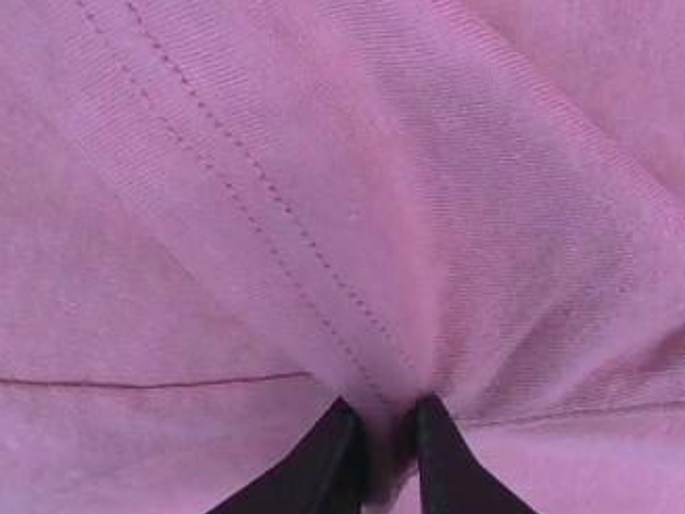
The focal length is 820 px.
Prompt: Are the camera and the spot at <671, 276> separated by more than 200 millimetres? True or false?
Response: False.

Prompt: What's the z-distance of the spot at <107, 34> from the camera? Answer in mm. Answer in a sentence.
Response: The camera is separated from the spot at <107, 34> by 119 millimetres.

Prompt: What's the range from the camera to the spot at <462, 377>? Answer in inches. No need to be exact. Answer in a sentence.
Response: Seen from the camera, the spot at <462, 377> lies at a depth of 6 inches.

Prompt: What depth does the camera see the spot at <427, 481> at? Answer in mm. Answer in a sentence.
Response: In camera coordinates, the spot at <427, 481> has a depth of 101 millimetres.

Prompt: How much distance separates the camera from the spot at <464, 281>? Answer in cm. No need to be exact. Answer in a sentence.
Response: Measured from the camera, the spot at <464, 281> is 14 centimetres away.

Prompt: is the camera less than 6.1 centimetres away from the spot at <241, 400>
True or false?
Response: False.

